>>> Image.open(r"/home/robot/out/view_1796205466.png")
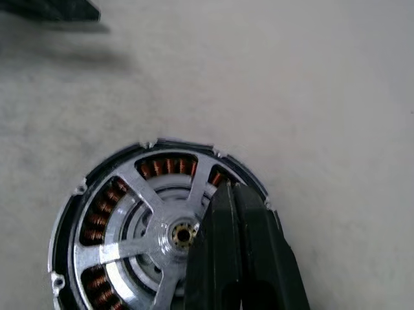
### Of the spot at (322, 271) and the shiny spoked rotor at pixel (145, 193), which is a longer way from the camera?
the spot at (322, 271)

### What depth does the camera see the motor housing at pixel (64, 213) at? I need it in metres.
about 0.092 m

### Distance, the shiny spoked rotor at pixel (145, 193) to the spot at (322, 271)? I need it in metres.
about 0.101 m

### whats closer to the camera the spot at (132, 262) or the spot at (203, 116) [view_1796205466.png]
the spot at (132, 262)

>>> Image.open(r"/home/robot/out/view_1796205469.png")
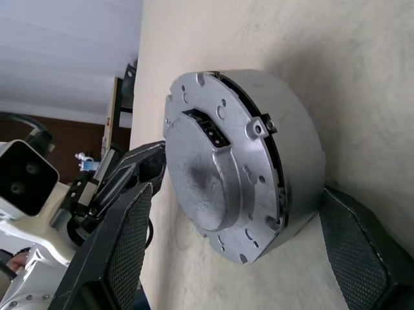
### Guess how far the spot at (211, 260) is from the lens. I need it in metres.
about 0.174 m

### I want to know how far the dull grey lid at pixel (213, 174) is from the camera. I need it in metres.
about 0.092 m

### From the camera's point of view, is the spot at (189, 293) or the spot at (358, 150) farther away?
the spot at (189, 293)

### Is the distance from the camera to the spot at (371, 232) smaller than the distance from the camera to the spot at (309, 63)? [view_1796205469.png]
yes

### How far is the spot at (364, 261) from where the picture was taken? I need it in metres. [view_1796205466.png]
about 0.138 m

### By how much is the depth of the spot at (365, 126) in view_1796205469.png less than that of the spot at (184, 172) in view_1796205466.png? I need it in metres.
0.022 m

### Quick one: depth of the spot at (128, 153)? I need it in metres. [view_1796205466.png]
about 0.107 m

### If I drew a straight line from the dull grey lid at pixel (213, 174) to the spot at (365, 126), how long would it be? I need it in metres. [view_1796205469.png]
about 0.055 m

